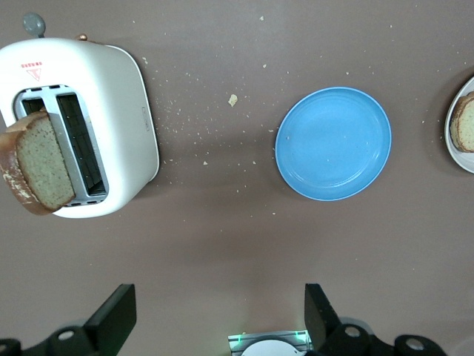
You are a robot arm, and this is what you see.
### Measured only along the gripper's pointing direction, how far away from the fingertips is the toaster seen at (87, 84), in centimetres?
17.7 centimetres

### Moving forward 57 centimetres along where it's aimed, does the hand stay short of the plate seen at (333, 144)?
nope

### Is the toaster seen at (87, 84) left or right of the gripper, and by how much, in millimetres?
165 millimetres left

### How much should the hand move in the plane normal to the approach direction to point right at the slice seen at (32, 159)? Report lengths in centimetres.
21.1 centimetres left / 7.3 centimetres up

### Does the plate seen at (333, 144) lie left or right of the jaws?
right

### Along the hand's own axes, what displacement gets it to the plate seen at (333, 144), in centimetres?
17.6 centimetres right / 9.6 centimetres up / 35.2 centimetres forward

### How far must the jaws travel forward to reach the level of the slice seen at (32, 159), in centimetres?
14.6 centimetres

